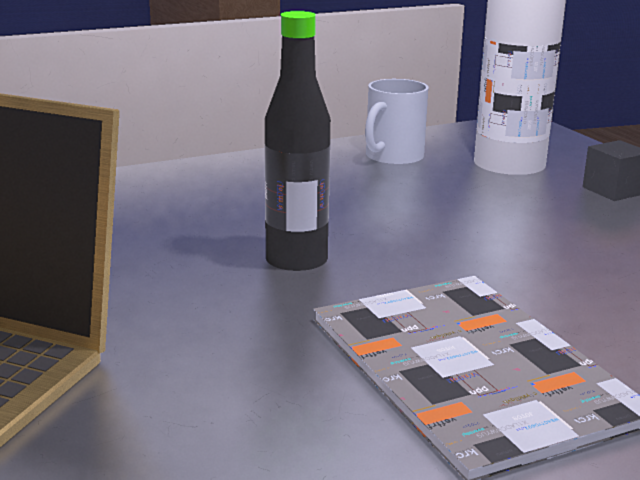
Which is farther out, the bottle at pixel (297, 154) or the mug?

The mug

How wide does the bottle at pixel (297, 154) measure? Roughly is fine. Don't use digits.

Six centimetres

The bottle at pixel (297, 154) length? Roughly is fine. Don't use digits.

Twenty-three centimetres

